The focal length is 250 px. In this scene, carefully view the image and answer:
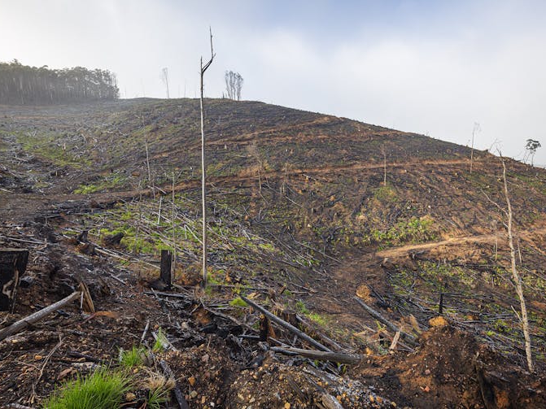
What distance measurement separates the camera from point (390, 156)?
24097 millimetres

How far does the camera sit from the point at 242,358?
4.33m

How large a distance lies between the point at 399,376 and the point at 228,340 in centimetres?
295

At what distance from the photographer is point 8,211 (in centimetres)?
1083

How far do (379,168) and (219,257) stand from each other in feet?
56.9

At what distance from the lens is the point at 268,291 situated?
8523 mm

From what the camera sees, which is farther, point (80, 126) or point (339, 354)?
point (80, 126)

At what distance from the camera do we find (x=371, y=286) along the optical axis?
10946 millimetres

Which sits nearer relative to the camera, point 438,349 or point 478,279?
point 438,349

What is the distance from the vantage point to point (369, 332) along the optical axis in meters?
6.78

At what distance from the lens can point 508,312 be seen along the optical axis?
31.3 ft

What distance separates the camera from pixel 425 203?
58.0 ft

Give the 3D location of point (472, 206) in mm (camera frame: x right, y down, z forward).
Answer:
(14210, 107, 17137)

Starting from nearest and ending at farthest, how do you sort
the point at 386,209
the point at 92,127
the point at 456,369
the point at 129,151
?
1. the point at 456,369
2. the point at 386,209
3. the point at 129,151
4. the point at 92,127

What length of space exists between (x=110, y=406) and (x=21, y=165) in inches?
964

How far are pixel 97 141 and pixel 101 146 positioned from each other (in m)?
1.55

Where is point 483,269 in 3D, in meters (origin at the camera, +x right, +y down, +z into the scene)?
(10.61, 3.26, 12.08)

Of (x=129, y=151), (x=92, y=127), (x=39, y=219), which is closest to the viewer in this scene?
(x=39, y=219)

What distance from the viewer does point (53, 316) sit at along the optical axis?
3.99 meters

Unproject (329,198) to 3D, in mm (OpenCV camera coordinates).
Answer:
(4267, -438, 18598)

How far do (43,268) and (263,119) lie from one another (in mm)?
28170

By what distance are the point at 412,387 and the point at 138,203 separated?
16.0m

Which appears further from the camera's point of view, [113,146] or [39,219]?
[113,146]
